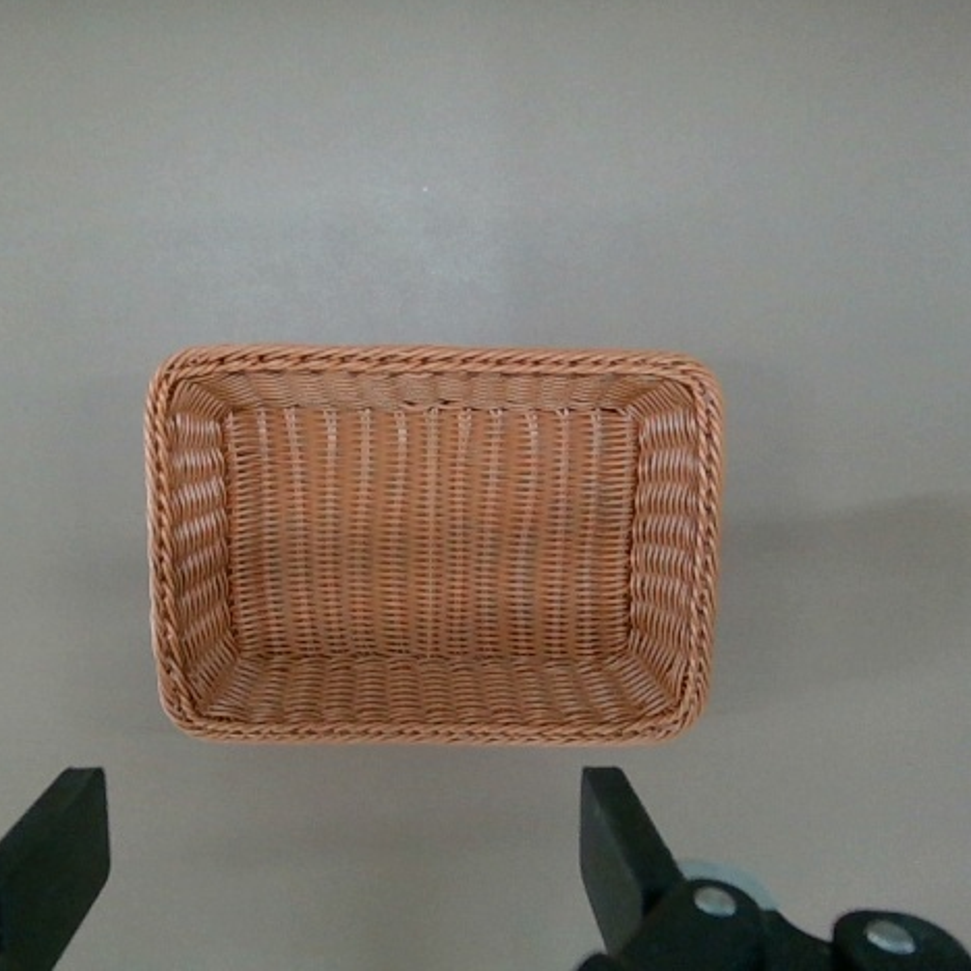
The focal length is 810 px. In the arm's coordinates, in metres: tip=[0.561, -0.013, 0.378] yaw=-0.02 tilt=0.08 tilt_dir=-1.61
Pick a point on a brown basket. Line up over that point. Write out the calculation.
Brown basket: at (415, 544)
Spot straight below the gripper: (382, 482)
Gap right in the picture ≈ 0.022 m
Gap up in the picture ≈ -0.042 m
Picture right, in the arm's axes = (cos(yaw), sin(yaw)) = (cos(-0.02), sin(-0.02)) = (1.000, -0.020)
Picture up, in the arm's axes = (-sin(yaw), cos(yaw)) = (0.020, 1.000)
Move = gap right * picture right + gap up * picture up = 0.022 * (1.000, -0.020) + (-0.042) * (0.020, 1.000) = (0.021, -0.042) m
New position = tip + move = (0.561, -0.013) + (0.021, -0.042) = (0.582, -0.055) m
Distance to move = sqrt(0.021^2 + (-0.042)^2) = 0.047 m
Already lined up (within 0.02 m)? 0.047 >= 0.02, so no
